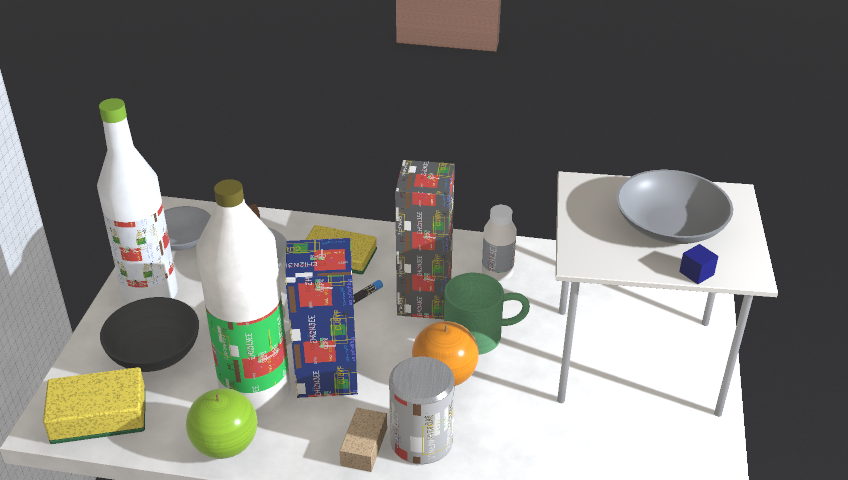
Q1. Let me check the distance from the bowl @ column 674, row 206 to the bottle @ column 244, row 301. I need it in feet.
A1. 1.7 feet

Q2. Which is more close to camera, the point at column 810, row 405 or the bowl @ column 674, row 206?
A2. the bowl @ column 674, row 206

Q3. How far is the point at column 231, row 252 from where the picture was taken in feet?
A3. 3.8 feet

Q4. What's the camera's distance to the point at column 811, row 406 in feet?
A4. 7.3 feet

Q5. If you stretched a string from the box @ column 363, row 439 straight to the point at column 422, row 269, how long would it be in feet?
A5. 0.8 feet

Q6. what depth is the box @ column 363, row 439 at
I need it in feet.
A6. 4.0 feet

